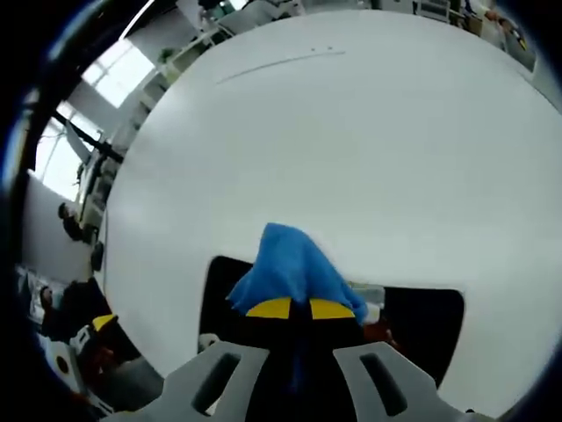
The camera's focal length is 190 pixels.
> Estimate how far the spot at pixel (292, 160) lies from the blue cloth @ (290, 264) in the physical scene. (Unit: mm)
108 mm
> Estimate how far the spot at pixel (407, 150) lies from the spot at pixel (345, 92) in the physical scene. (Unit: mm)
113 mm
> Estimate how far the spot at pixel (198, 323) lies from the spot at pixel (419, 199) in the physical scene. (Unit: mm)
240 mm
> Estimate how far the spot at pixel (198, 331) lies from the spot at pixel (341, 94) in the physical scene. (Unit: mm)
321 mm
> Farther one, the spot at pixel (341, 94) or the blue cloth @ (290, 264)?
the spot at pixel (341, 94)
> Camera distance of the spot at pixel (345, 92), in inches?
8 in
